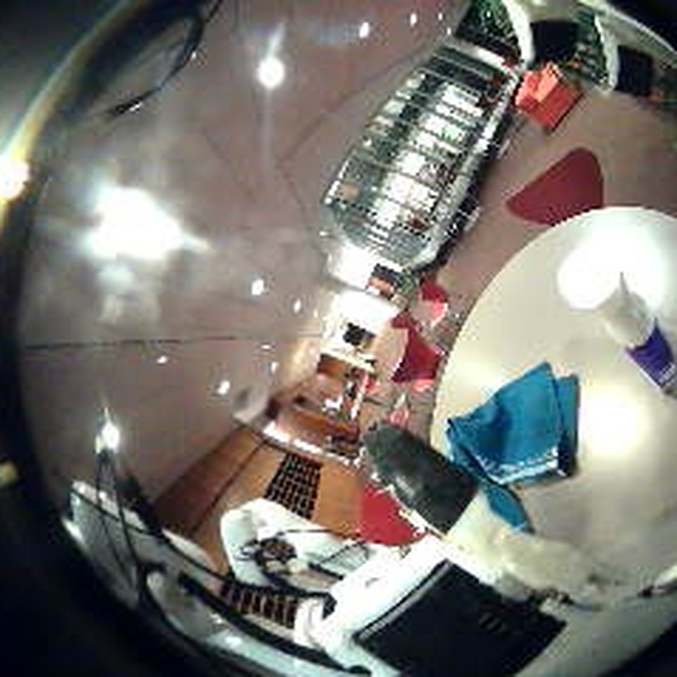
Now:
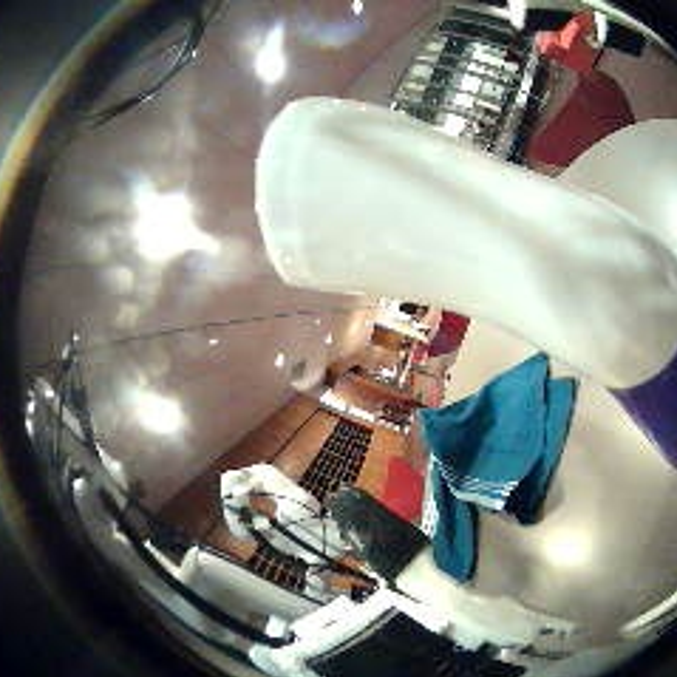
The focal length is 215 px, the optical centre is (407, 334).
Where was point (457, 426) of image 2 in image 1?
[486, 426]
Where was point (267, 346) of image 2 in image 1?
[212, 371]
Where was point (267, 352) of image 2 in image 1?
[212, 377]
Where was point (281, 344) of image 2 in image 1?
[226, 369]
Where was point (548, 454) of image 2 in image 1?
[569, 429]
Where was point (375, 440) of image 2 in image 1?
[324, 475]
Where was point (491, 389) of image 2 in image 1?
[502, 396]
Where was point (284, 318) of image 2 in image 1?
[231, 341]
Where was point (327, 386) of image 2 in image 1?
[269, 418]
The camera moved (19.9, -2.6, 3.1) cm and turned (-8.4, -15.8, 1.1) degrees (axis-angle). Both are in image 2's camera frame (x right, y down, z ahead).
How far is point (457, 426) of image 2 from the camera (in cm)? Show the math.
Same point in image 1: (486, 426)
Lens distortion: too large to triangulate
Depth by eye ≈ 35.5 cm
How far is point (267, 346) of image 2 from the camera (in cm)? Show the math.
Same point in image 1: (212, 371)
Lens distortion: too large to triangulate
Depth by eye ≈ 290.8 cm
